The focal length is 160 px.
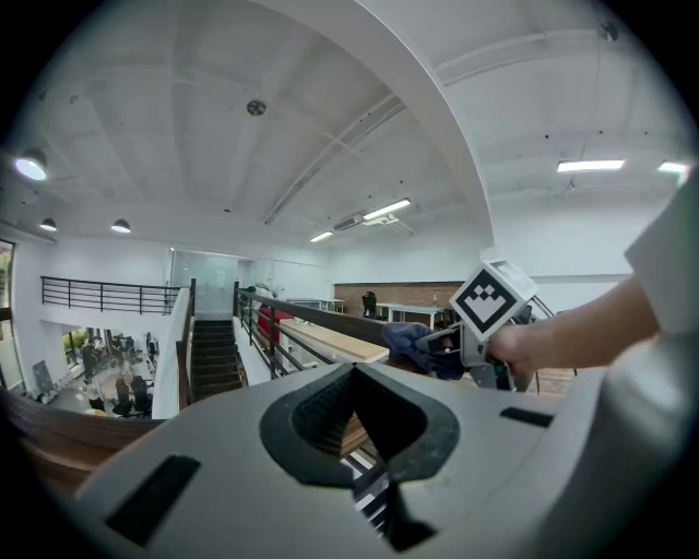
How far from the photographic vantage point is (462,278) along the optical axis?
12.840 ft

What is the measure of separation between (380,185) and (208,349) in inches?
250.79

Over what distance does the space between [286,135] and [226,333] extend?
18.029 ft

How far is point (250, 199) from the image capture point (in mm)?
4288

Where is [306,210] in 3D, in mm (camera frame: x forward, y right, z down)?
(4927, -1495, -2323)

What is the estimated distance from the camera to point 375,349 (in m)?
1.204

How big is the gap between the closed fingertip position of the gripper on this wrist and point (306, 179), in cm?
423.7

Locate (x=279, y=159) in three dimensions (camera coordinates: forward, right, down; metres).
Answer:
(2.867, -1.574, -2.615)

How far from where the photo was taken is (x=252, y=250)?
5.576 metres

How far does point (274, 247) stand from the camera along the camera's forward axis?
6089mm

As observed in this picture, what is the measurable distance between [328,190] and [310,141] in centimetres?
148.5

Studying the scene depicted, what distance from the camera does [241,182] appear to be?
11.413 feet

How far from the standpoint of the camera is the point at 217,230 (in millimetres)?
4663

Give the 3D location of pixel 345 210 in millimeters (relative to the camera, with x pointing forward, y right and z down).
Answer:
(4873, -235, -2253)

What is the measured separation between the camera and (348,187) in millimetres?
3723

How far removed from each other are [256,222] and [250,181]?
2.301 m

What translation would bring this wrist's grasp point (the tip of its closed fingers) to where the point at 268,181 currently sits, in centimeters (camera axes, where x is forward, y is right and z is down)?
(345.4, -217.5, -263.4)

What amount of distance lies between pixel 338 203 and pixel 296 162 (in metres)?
1.740

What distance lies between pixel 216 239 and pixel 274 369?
554.2 cm

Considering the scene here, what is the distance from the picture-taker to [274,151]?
2.611m
